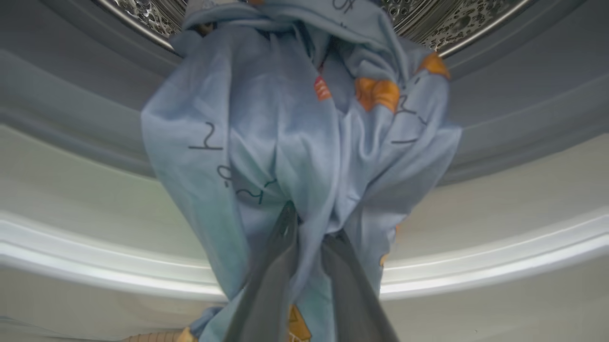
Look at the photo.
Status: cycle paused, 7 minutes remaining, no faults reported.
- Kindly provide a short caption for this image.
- Gripper handling laundry at a drum opening
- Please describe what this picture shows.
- A dark two-fingered gripper holds a light blue printed cloth with orange patches in front of the round opening of a machine with a perforated metal drum.
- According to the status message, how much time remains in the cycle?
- 7 minutes
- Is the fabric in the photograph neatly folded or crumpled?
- The fabric is crumpled.
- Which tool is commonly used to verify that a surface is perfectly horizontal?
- A spirit level
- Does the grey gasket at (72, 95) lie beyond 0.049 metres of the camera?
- Yes.
